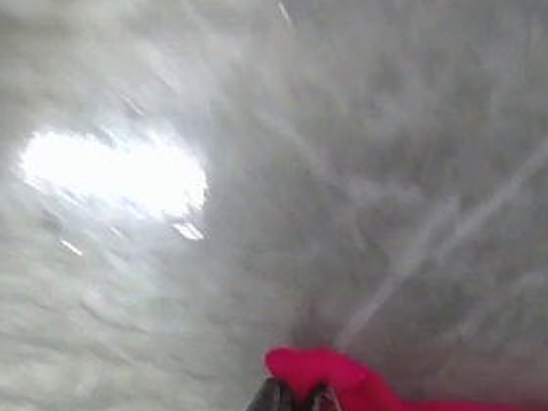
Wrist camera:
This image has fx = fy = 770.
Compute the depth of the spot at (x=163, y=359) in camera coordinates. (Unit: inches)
About 6.1 inches.
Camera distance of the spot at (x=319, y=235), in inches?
5.6 inches from the camera.
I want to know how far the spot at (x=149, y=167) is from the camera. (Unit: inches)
About 5.5 inches.
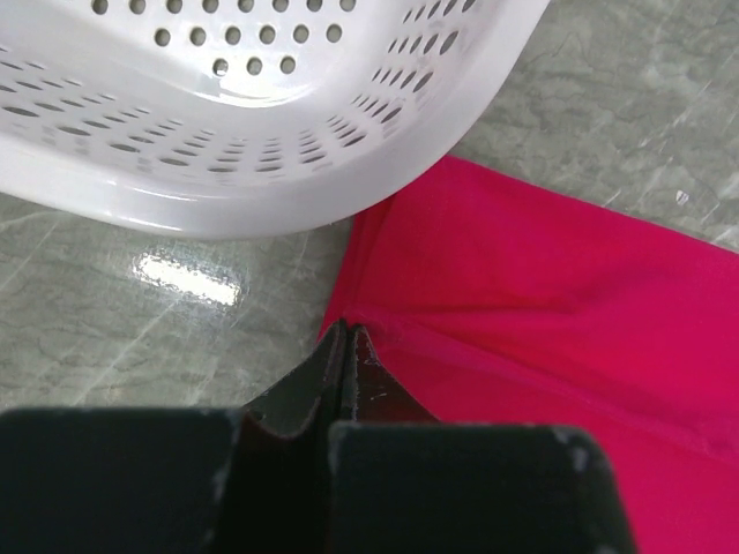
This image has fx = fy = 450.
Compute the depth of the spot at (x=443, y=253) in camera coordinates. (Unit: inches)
About 8.0 inches.
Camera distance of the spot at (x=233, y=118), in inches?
6.4 inches from the camera.
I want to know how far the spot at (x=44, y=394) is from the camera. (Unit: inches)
About 7.5 inches.
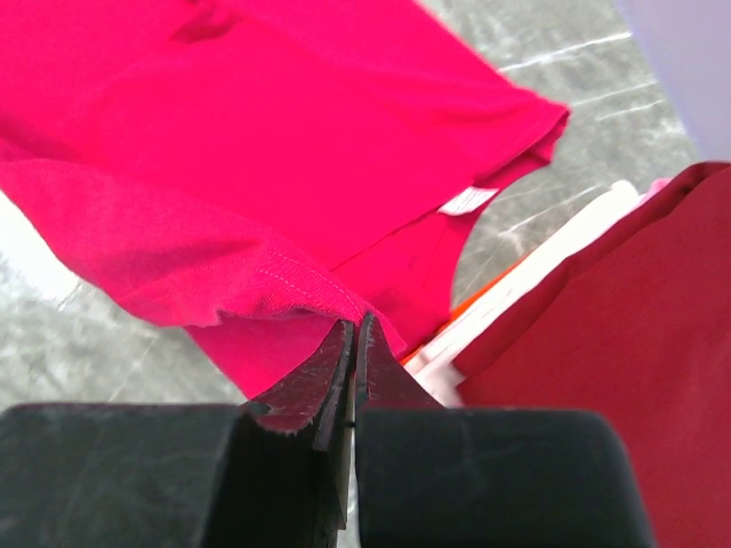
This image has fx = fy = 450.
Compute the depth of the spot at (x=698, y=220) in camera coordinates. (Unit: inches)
About 10.2 inches.
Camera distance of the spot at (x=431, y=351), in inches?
10.9 inches from the camera.
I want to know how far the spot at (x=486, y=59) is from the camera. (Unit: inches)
About 13.4 inches.
